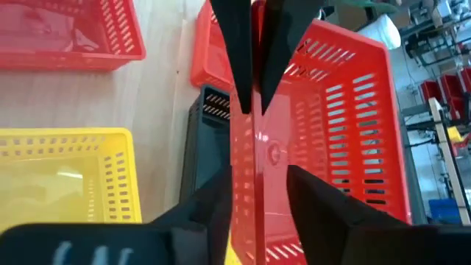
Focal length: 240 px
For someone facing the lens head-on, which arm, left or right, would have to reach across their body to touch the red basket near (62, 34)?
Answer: left
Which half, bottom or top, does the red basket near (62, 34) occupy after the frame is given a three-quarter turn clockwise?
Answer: bottom
